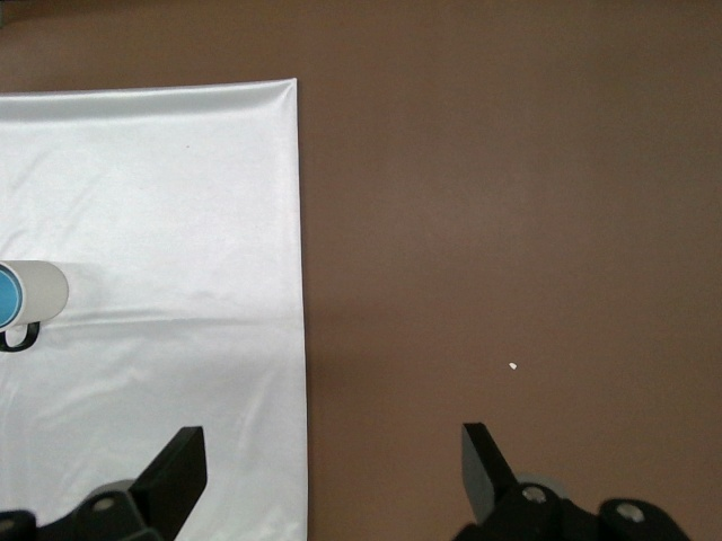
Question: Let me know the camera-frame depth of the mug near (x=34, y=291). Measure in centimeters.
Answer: 56.6 cm

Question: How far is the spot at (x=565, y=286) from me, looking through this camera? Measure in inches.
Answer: 23.5 in

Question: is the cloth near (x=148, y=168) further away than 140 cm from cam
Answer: no

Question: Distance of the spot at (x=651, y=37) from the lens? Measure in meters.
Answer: 0.578 m

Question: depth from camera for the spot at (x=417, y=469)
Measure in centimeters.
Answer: 62.0 cm

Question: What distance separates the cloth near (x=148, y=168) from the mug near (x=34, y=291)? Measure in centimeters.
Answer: 21.9 cm

